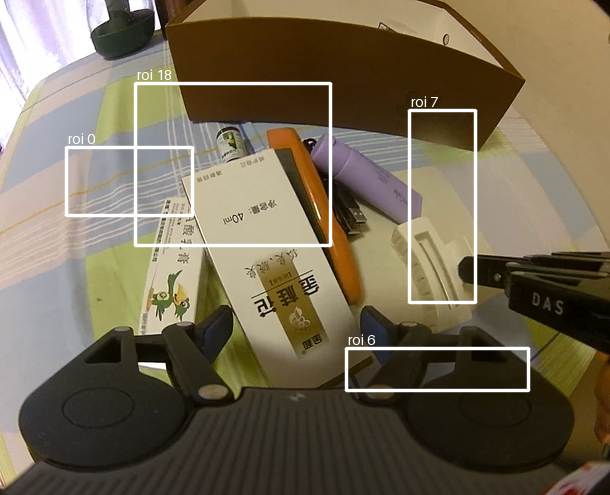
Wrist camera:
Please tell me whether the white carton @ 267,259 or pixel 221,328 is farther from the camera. the white carton @ 267,259
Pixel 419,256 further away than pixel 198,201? yes
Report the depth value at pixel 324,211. 18.5 centimeters
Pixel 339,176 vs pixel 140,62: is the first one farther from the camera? no
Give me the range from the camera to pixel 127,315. 18.0 centimeters
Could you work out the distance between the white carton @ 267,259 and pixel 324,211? 5.8 centimeters
